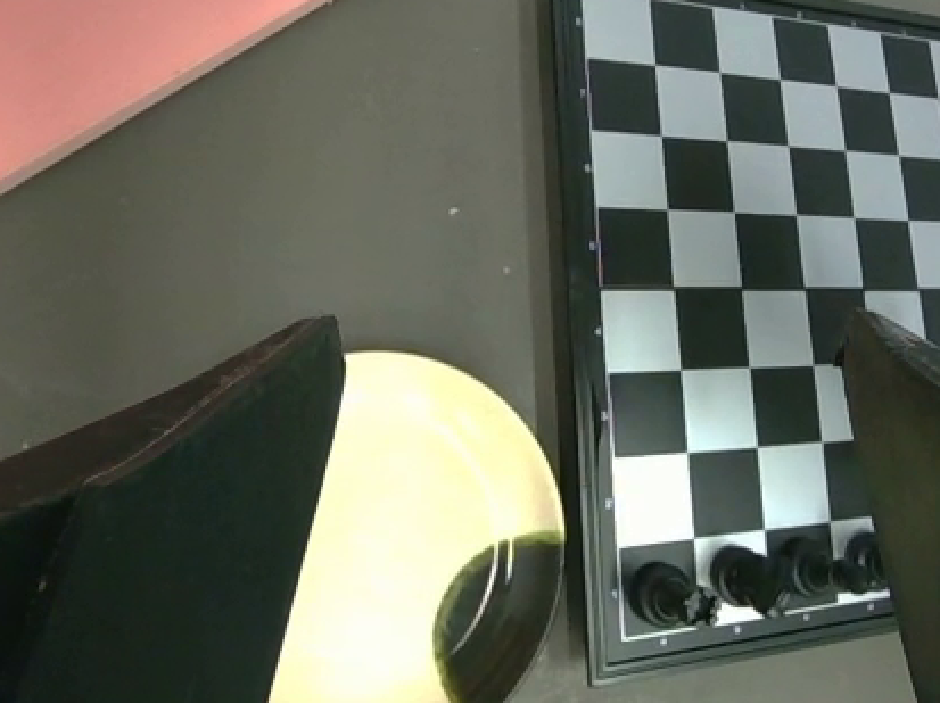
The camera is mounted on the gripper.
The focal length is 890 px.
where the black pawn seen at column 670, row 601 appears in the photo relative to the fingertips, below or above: below
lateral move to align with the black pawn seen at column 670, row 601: 3 cm right
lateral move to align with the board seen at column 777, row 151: 9 cm right
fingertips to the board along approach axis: 23 cm
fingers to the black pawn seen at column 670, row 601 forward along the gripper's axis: 3 cm
